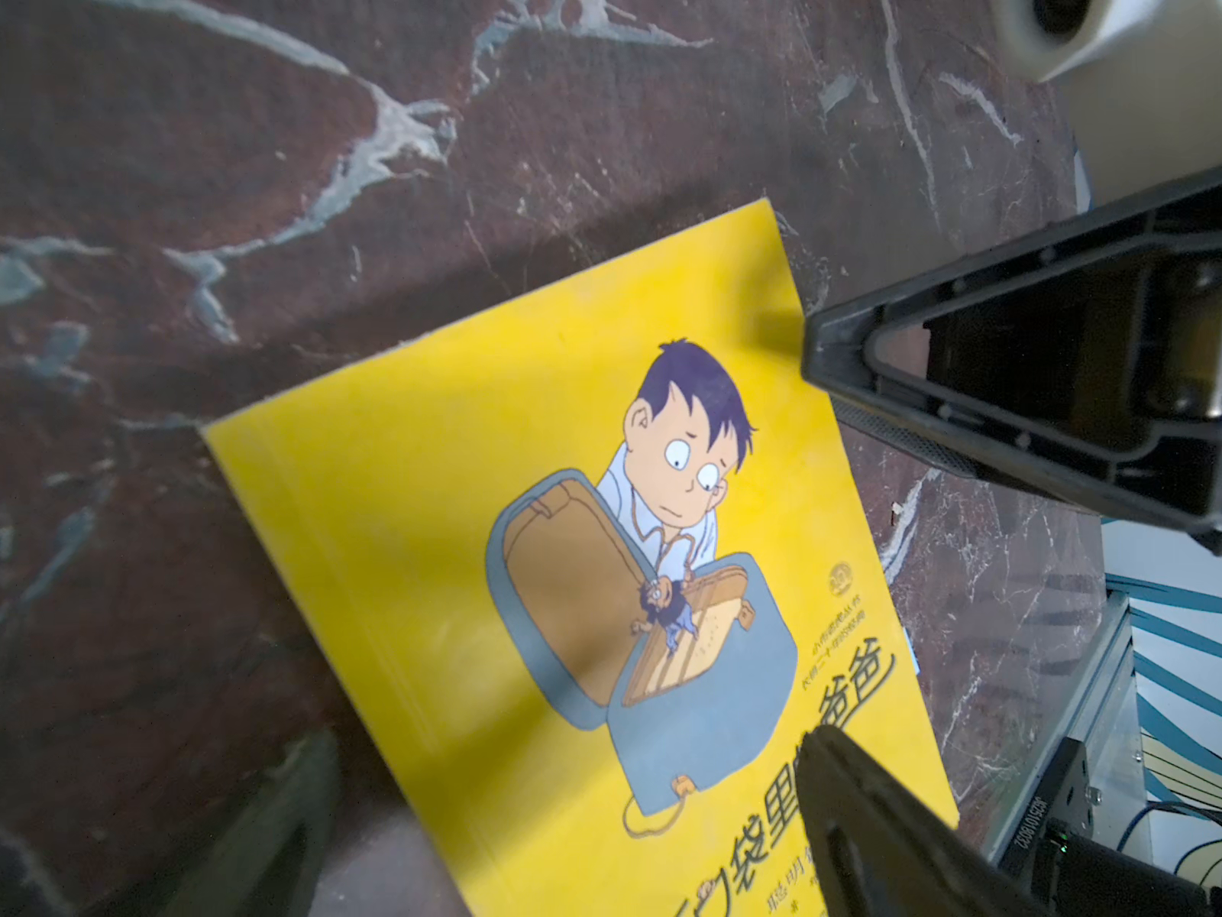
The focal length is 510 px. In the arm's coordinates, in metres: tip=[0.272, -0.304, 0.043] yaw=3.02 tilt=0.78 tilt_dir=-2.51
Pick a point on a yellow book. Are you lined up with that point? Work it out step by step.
Yellow book: at (555, 510)
Where the gripper would land if lowered vertically: (527, 719)
Error right in the image ≈ 0.006 m
Error up in the image ≈ 0.040 m
Image right, in the arm's axes = (cos(yaw), sin(yaw)) = (cos(3.02), sin(3.02)) = (-0.993, 0.121)
Image up, in the arm's axes = (-sin(yaw), cos(yaw)) = (-0.121, -0.993)
Move = error right × image right + error up × image up = 0.006 × (-0.993, 0.121) + 0.040 × (-0.121, -0.993) = (-0.011, -0.039) m
Target = tip + move = (0.272, -0.304) + (-0.011, -0.039) = (0.261, -0.343) m
Distance to move = √((-0.011)² + (-0.039)²) = 0.041 m
Lined up (within 0.02 m)? 0.041 ≥ 0.02, so no
